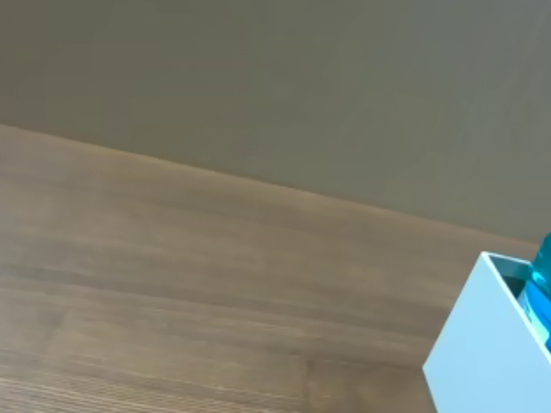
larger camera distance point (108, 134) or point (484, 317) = point (108, 134)
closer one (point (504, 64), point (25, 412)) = point (25, 412)
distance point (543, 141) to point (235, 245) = 36 centimeters
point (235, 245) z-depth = 50 centimeters
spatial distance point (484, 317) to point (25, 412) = 27 centimeters
